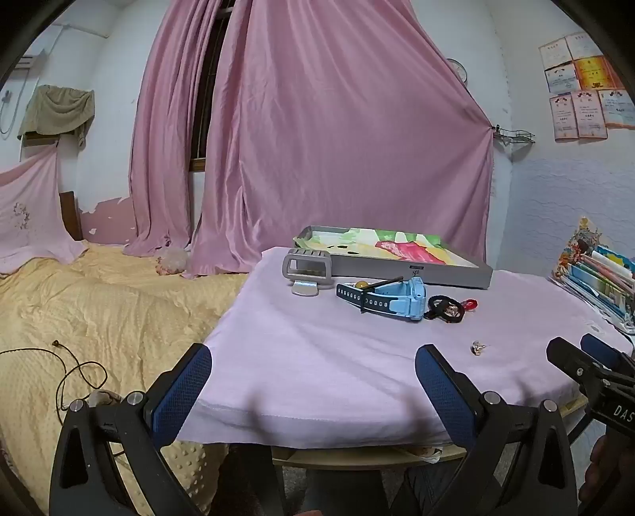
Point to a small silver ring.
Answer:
(477, 348)

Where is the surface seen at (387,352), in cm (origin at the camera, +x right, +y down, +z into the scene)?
(6.5, 6.6, 20.1)

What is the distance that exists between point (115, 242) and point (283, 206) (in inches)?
59.49

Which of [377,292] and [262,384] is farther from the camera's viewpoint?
[377,292]

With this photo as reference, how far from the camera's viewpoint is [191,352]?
92 millimetres

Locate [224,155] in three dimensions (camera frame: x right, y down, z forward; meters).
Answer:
(-0.433, -0.589, 1.030)

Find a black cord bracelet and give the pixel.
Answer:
[445,309]

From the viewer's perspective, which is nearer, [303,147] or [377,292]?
[377,292]

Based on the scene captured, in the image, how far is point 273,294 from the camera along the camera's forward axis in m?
0.287

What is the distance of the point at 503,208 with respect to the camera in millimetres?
1152

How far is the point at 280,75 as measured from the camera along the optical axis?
894 millimetres

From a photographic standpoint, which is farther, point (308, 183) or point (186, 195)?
point (186, 195)

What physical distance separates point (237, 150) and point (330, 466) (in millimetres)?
1202

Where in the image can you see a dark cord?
(79, 365)

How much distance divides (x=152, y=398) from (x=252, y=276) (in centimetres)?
27.6

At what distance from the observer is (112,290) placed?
2.409ft

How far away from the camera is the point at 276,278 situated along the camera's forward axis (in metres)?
0.336

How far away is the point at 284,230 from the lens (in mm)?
1089

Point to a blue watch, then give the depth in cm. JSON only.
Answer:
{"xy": [397, 303], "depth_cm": 24.4}

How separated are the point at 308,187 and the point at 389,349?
1010 mm

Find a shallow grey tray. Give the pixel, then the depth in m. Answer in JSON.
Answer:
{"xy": [397, 270], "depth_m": 0.344}

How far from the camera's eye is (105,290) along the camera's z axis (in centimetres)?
73.0

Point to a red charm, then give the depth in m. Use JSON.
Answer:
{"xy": [471, 305], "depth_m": 0.283}
